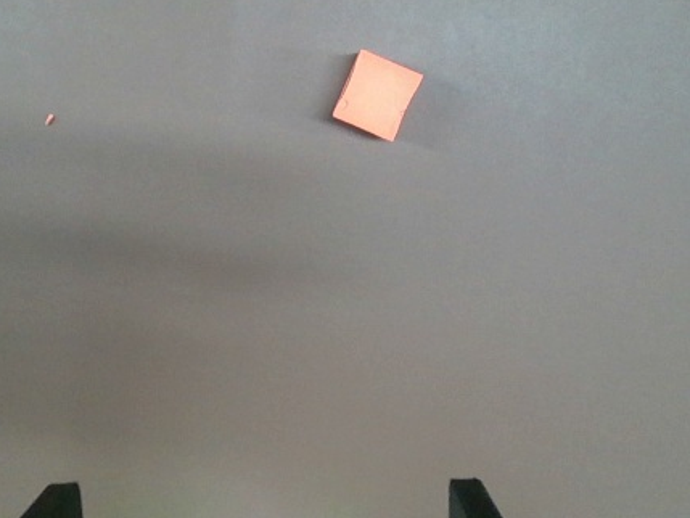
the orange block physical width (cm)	6.5
